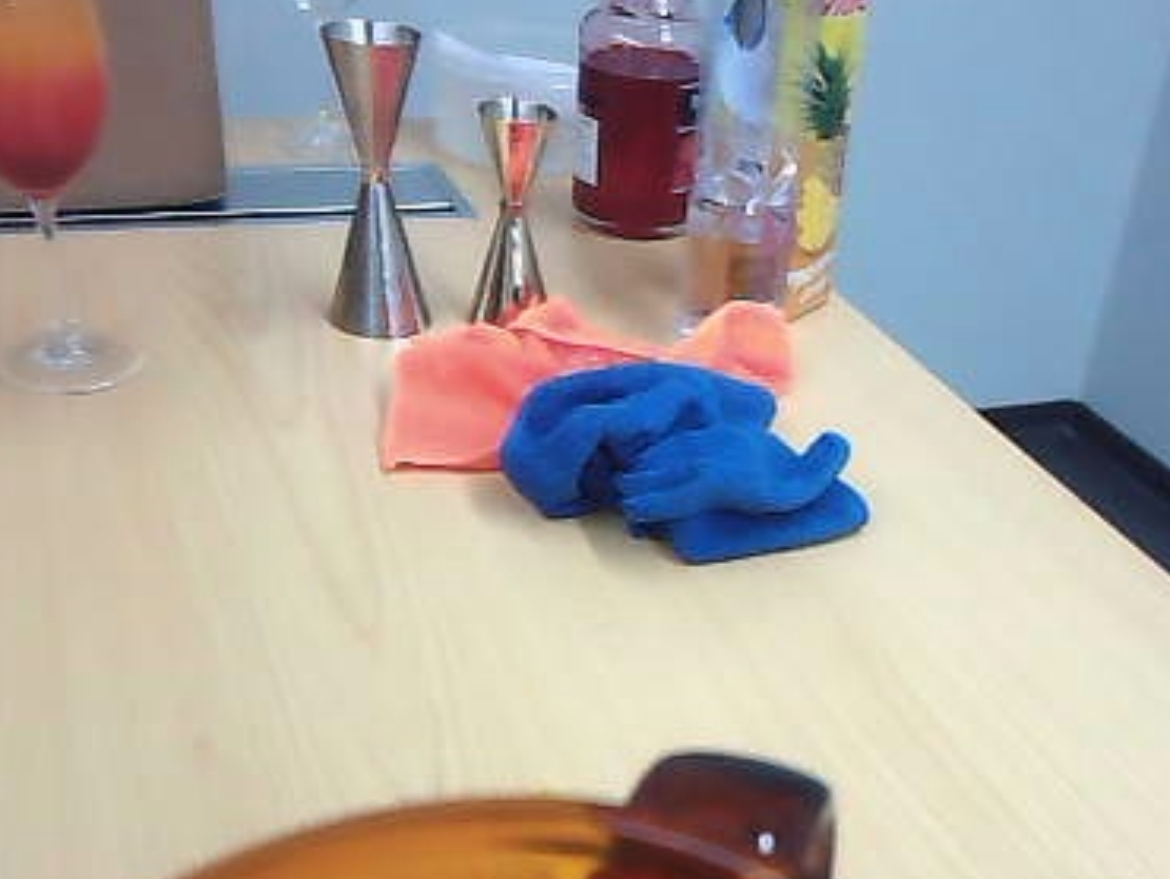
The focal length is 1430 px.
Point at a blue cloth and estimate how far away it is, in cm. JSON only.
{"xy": [668, 444], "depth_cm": 65.5}
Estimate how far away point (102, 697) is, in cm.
54.9
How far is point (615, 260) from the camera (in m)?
0.971
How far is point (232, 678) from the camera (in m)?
0.566
